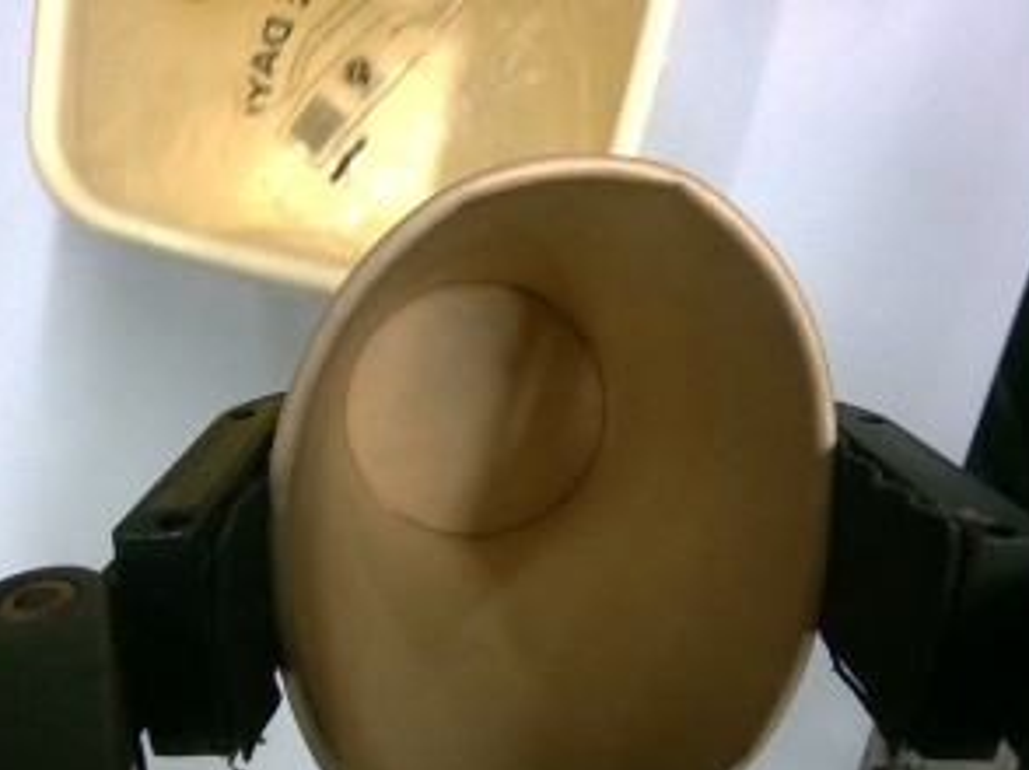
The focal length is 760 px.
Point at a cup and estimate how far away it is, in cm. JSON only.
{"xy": [547, 526], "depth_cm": 16.3}
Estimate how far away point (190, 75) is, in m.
0.257
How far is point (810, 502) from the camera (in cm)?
8.7
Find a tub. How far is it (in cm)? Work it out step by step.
Location: (110, 211)
Edges: (33, 145), (638, 145)
Size in the image = 638 - 33 = 605 px
Physical size ≈ 15.8 cm
Distance = focal length × physical size / size in the image = 760 × 15.8 / 605 = 19.8 cm
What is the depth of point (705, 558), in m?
0.108
